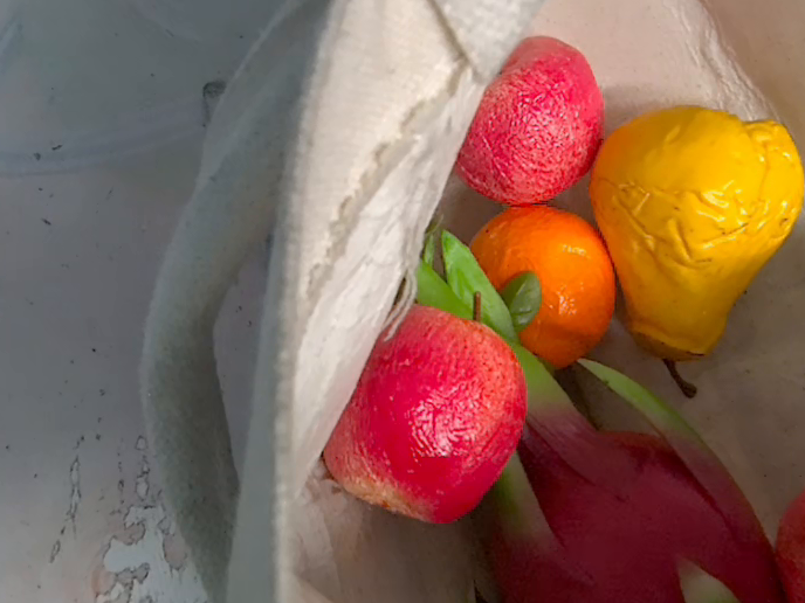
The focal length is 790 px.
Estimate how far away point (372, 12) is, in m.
0.081
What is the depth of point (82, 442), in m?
0.304
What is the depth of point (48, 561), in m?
0.289
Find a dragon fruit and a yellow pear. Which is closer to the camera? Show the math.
Dragon fruit: pixel (630, 588), depth: about 20.5 cm
Yellow pear: pixel (696, 219), depth: about 24.0 cm
Comparison: 20.5 < 24.0
Answer: dragon fruit
